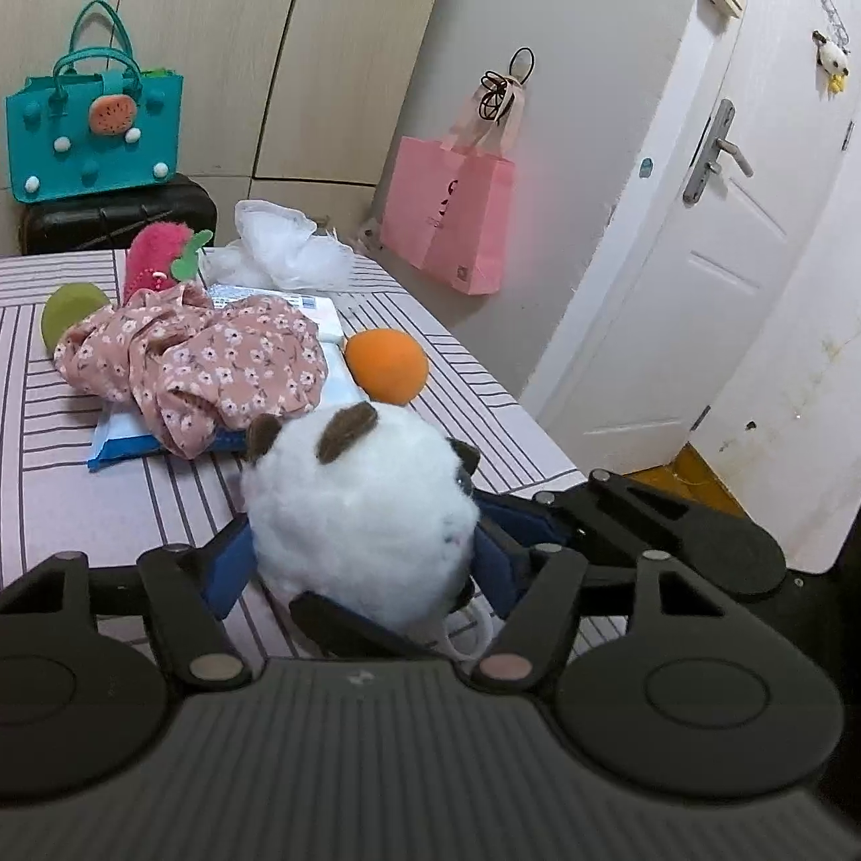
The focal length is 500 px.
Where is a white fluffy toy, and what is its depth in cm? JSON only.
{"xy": [361, 512], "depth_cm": 12.9}
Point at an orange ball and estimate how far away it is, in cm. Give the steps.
Position in the image: (387, 363)
Edge pixels: (356, 381), (422, 348)
Apparent size = sqrt((422 - 356)**2 + (381 - 348)**2) = 74 px
Physical size ~ 3.8 cm
Depth = focal length * physical size / apparent size = 500 * 3.8 / 74 = 25.7 cm
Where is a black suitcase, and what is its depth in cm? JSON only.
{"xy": [93, 222], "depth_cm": 67.6}
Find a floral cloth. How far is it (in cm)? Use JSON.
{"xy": [195, 369], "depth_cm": 15.7}
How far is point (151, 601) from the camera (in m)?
0.08
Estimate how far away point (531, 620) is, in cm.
7.2
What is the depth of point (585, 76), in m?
0.63
